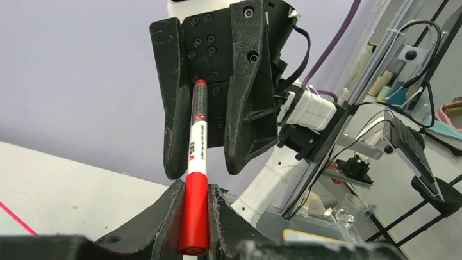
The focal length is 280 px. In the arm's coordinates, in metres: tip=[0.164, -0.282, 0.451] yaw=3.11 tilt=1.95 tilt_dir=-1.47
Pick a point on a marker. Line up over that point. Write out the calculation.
Marker: at (195, 237)
Going straight down, the gripper lands at: (196, 188)
Error right in the picture ≈ -0.001 m
Error up in the picture ≈ -0.042 m
Picture right, in the arm's axes = (cos(yaw), sin(yaw)) = (cos(3.11), sin(3.11)) = (-1.000, 0.032)
Picture up, in the arm's axes = (-sin(yaw), cos(yaw)) = (-0.032, -1.000)
Move = error right × picture right + error up × picture up = -0.001 × (-1.000, 0.032) + (-0.042) × (-0.032, -1.000) = (0.002, 0.042) m
Goal = tip + move = (0.164, -0.282) + (0.002, 0.042) = (0.166, -0.240) m
Distance to move = √(0.002² + 0.042²) = 0.042 m
Lined up before moving (within 0.02 m)? 0.042 ≥ 0.02, so no
